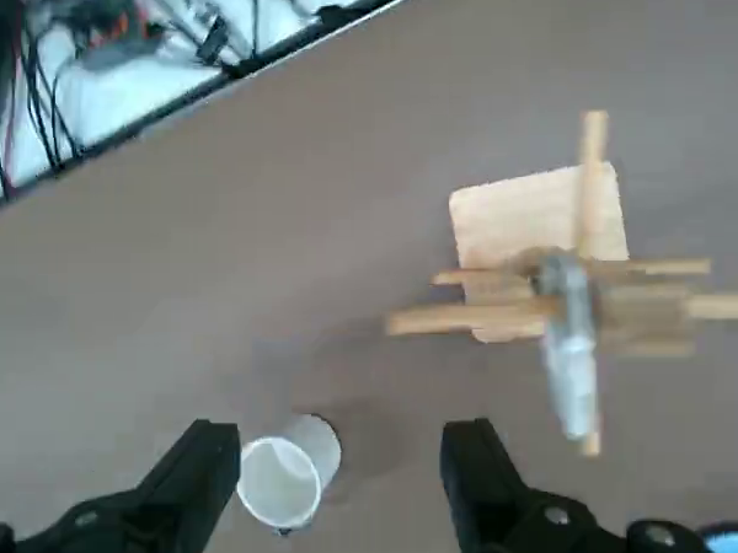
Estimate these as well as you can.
Q: Would you say the wooden rack at (588, 187) or the spot at pixel (672, 154) is farther from the camera?
A: The spot at pixel (672, 154).
Q: Please report the distance between the lens and the spot at pixel (442, 381).
A: 0.518 m.
Q: Is a white mug visible? Yes or no?
A: Yes.
